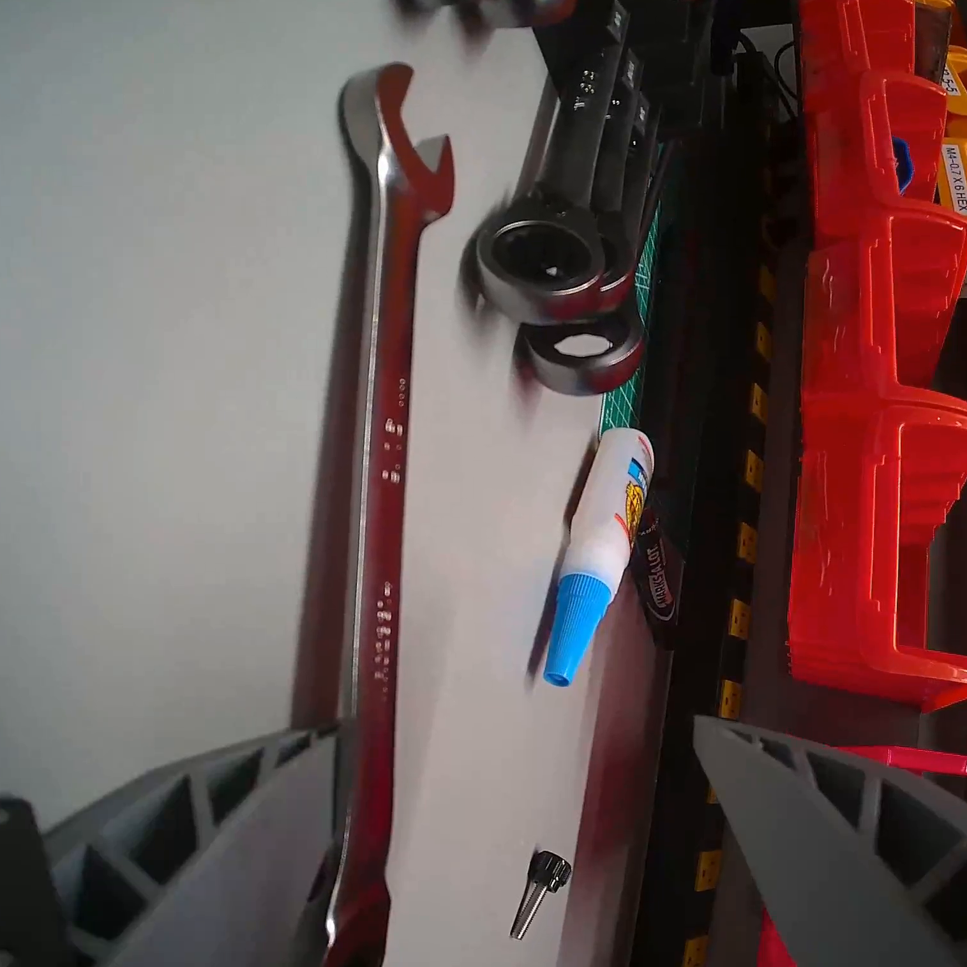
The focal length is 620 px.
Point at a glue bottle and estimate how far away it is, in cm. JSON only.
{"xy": [595, 540], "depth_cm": 21.9}
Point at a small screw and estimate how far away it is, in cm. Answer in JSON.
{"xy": [539, 893], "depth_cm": 21.9}
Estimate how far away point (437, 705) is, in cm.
15.2
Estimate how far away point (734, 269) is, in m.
0.534
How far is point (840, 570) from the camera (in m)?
0.227
